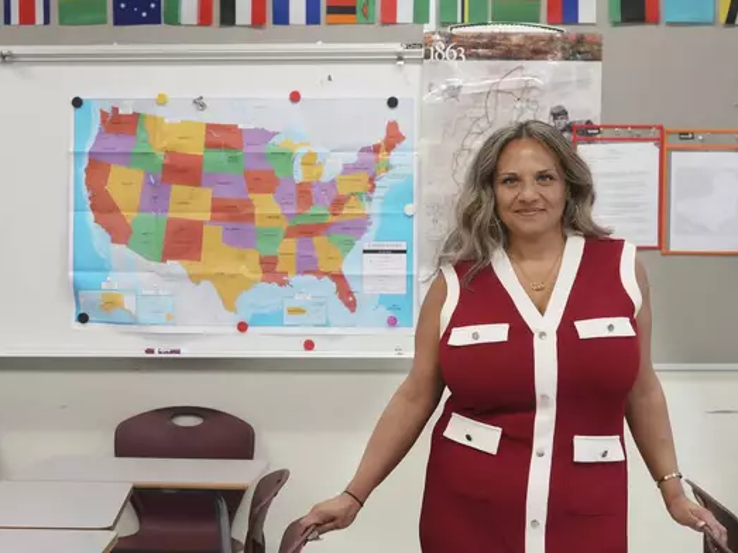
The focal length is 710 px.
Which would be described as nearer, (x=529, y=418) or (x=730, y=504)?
(x=529, y=418)

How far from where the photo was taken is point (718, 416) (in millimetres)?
2731

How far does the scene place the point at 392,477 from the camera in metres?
2.79

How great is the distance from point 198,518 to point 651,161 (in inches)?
86.4

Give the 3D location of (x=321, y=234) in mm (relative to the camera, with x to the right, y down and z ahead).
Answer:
(-186, -161, 2752)

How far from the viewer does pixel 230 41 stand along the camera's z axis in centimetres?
277

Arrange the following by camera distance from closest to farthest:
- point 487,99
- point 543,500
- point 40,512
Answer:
point 543,500, point 40,512, point 487,99

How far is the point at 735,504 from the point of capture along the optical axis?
108 inches

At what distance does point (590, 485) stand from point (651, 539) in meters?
1.61

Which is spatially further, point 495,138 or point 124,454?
point 124,454

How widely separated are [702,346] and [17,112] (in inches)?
111

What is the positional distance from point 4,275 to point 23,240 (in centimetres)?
16

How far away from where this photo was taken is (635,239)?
2.72m

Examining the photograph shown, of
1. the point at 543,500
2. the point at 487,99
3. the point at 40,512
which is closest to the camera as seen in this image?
the point at 543,500

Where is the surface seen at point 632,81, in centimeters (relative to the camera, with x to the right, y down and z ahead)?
(101, -75, 269)

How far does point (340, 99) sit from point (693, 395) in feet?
5.85

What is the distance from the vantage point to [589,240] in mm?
1541

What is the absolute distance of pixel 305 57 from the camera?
274 cm

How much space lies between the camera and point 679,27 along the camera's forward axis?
8.85ft

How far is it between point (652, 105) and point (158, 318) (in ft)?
6.82

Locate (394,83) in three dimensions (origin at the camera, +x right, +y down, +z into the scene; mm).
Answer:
(98, -741, 2727)

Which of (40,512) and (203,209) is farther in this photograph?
(203,209)

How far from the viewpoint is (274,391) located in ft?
9.20
